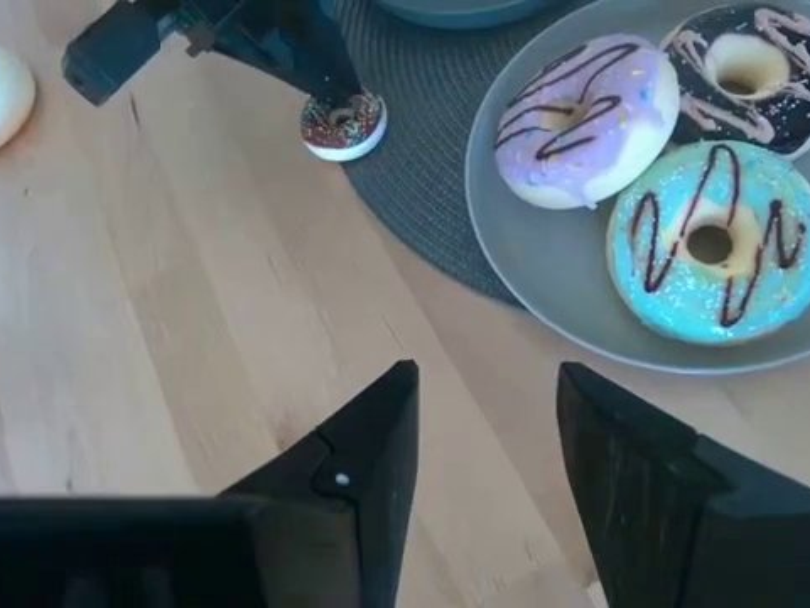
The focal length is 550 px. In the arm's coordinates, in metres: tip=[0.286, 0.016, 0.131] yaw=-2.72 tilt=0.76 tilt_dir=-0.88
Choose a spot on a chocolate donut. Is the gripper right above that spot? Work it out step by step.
Chocolate donut: pixel (756, 59)
Where the gripper would land: (549, 461)
Gap right in the picture ≈ 0.105 m
Gap up in the picture ≈ 0.166 m
Picture right, in the arm's axes = (cos(yaw), sin(yaw)) = (cos(-2.72), sin(-2.72)) = (-0.912, -0.409)
Picture up, in the arm's axes = (-sin(yaw), cos(yaw)) = (0.409, -0.912)
Move = gap right × picture right + gap up × picture up = 0.105 × (-0.912, -0.409) + 0.166 × (0.409, -0.912) = (-0.028, -0.194) m
Target = tip + move = (0.286, 0.016) + (-0.028, -0.194) = (0.258, -0.178) m
Distance to move = √((-0.028)² + (-0.194)²) = 0.196 m
Lined up (within 0.02 m)? 0.196 ≥ 0.02, so no
